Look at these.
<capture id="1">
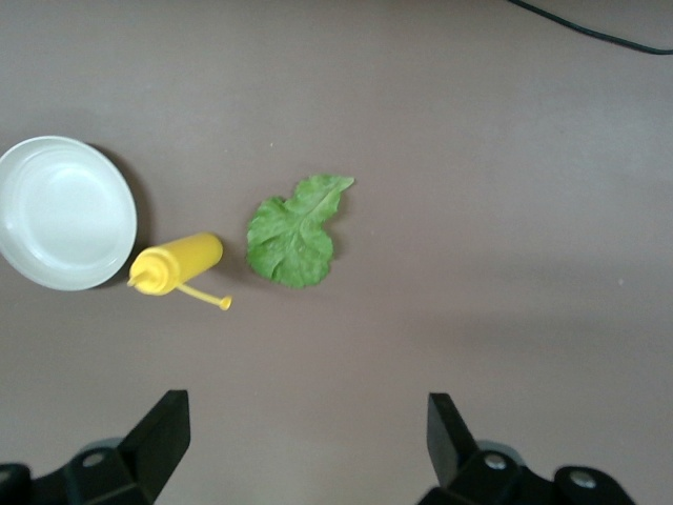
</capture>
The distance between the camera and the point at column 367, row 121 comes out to 0.50 m.
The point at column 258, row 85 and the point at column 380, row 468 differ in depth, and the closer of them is the point at column 258, row 85.
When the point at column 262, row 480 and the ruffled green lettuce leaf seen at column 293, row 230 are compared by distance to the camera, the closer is the ruffled green lettuce leaf seen at column 293, row 230.
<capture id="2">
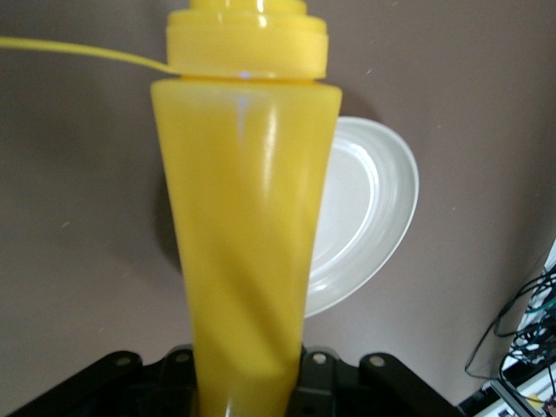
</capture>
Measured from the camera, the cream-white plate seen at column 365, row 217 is 0.31 m away.
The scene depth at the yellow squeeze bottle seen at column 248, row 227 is 0.08 m.
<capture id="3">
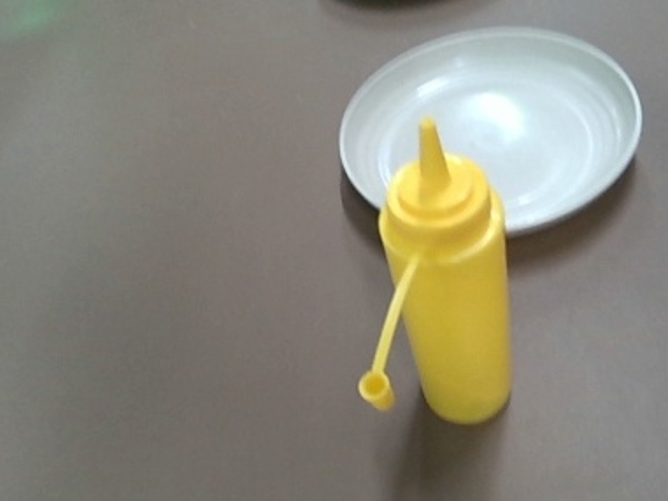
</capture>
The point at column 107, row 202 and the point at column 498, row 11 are 0.35 m apart.
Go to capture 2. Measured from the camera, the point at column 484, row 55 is 0.27 m away.
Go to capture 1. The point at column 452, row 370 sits 0.56 m from the camera.
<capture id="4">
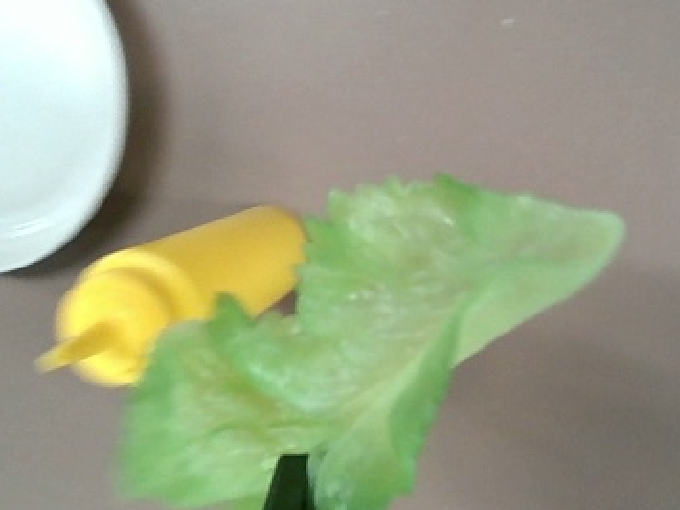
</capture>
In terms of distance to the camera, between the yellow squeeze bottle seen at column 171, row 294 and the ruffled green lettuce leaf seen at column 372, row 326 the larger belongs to the yellow squeeze bottle.
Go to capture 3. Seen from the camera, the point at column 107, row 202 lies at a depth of 0.53 m.
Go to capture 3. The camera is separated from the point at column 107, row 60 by 0.66 m.
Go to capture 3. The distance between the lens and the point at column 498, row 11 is 0.57 m.
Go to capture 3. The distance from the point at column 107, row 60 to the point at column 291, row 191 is 0.29 m.
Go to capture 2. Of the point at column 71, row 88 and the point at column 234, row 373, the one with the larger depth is the point at column 71, row 88.
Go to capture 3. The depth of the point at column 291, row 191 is 0.49 m.
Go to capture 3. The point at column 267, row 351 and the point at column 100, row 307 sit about 0.13 m from each other.
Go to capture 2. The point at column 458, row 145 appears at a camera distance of 0.32 m.
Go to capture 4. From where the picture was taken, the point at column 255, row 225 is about 0.34 m away.
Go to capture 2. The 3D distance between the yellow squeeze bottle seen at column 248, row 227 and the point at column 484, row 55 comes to 0.29 m.
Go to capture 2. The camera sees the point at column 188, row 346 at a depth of 0.13 m.
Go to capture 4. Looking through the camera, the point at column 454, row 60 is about 0.34 m away.
